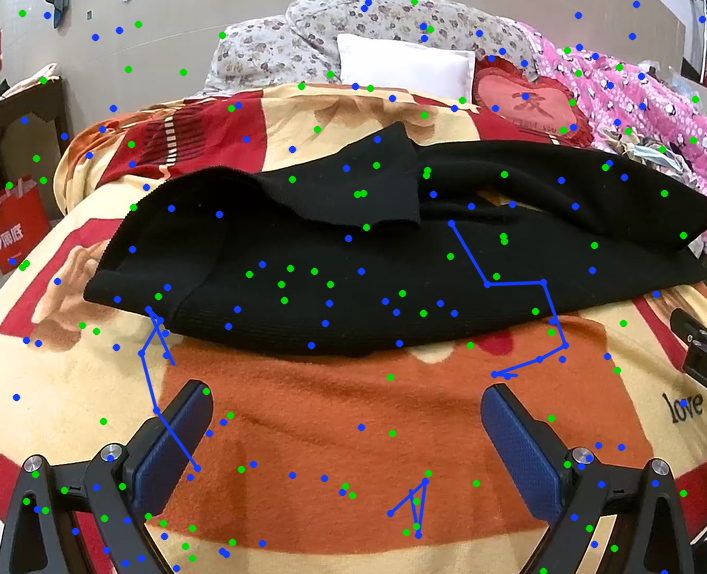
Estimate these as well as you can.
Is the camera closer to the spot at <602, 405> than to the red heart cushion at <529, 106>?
Yes
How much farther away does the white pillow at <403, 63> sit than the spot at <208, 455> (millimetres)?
629 millimetres
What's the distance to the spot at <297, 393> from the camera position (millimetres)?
133 millimetres
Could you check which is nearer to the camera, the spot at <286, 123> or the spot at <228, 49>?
The spot at <286, 123>
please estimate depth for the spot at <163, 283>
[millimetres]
136 millimetres
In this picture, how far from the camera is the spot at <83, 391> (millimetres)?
115 millimetres
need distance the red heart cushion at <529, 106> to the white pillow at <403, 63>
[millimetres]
390 millimetres
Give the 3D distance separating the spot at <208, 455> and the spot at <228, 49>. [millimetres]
1071 millimetres
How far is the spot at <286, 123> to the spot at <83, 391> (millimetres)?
335 millimetres
